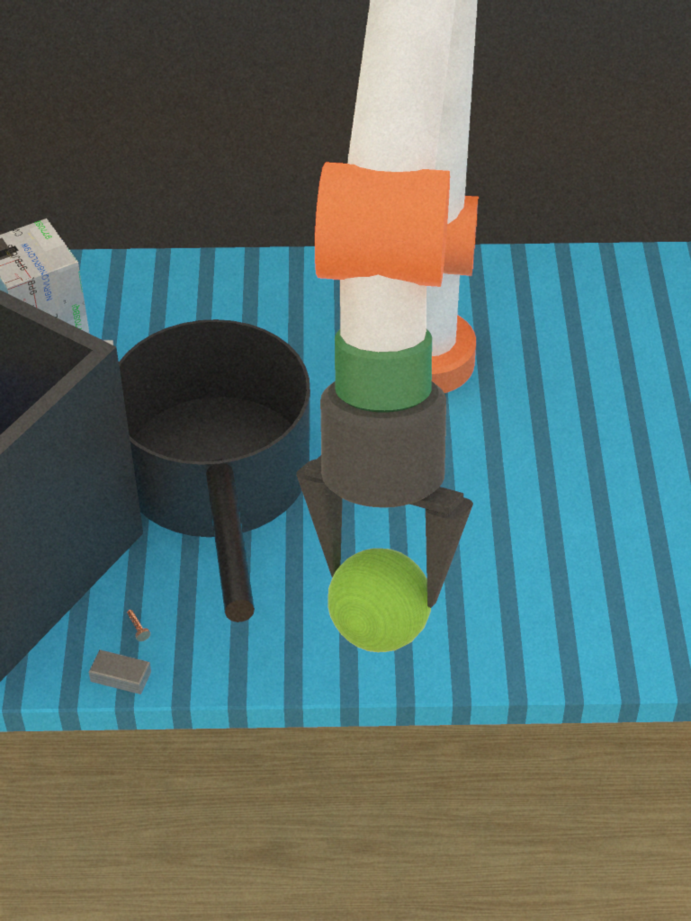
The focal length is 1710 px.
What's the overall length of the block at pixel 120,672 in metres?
0.05 meters, roughly.
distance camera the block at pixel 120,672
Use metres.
1.34 meters from the camera.
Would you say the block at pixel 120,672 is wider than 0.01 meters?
yes
